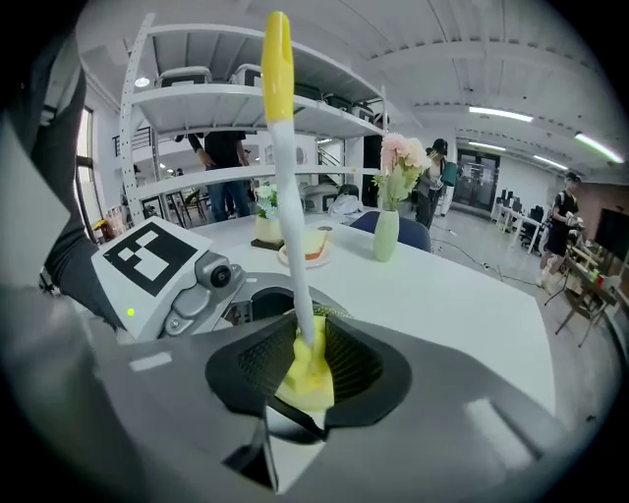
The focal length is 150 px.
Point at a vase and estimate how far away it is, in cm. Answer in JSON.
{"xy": [387, 228], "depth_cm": 30.8}
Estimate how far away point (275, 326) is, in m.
0.088
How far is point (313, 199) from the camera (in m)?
1.213
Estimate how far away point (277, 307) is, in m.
0.140
